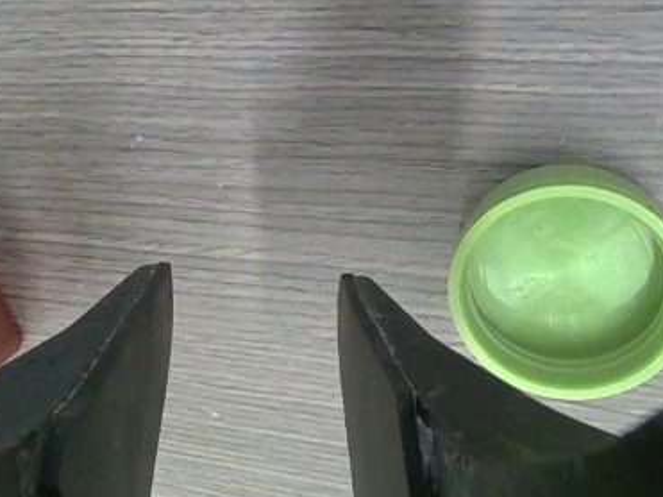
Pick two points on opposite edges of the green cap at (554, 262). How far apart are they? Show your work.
Real span ≈ 5.0 cm
Edge pixels: (502, 185), (636, 385)
Span in pixels = √((636 − 502)² + (385 − 185)²) = 241 px
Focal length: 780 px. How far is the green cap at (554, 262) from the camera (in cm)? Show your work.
Distance from the camera = focal length × real span ÷ span in pixels = 780 × 5.0 ÷ 241 = 16.2 cm
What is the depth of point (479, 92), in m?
0.173
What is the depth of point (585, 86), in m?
0.165
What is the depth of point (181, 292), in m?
0.214
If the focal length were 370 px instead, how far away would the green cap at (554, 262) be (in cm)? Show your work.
Distance from the camera = focal length × real span ÷ span in pixels = 370 × 5.0 ÷ 241 = 7.7 cm
